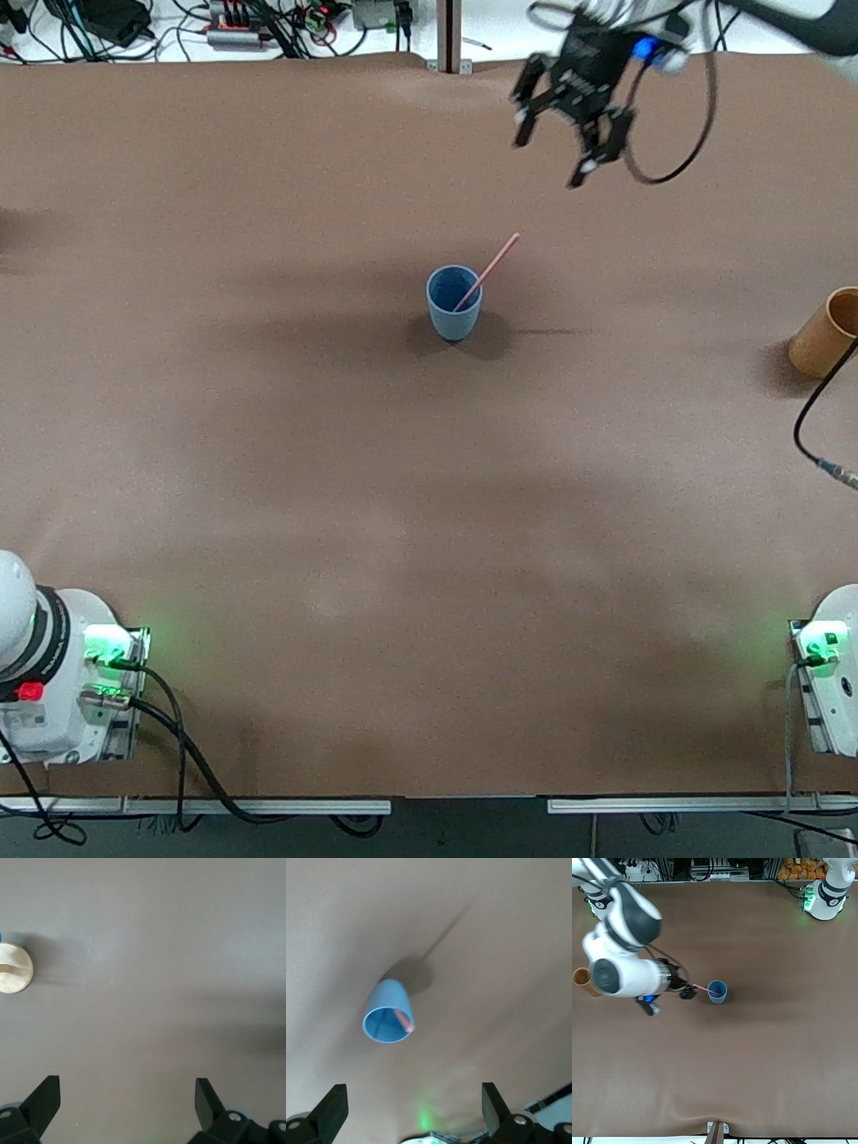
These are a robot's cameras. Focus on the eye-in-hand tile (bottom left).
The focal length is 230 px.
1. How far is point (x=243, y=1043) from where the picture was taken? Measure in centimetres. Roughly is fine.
63 centimeters
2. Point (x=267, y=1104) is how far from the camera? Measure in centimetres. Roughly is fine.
66 centimeters
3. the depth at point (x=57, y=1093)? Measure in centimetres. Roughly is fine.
15 centimeters
